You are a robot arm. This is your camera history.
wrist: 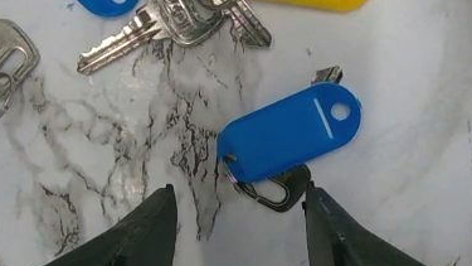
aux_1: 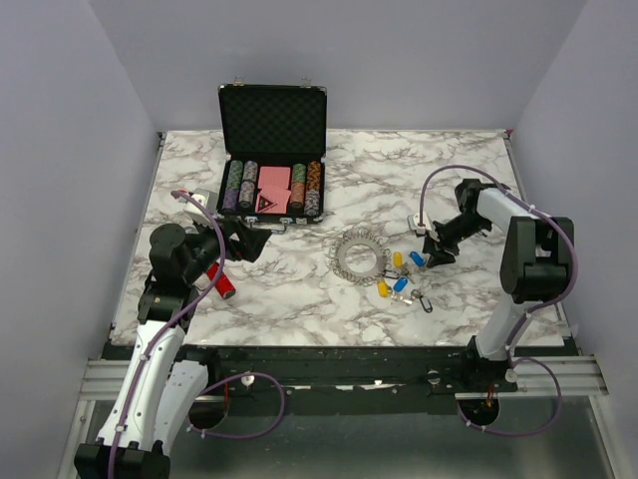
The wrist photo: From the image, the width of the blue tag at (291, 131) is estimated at 2 cm.
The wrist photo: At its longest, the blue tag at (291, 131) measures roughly 5 cm.
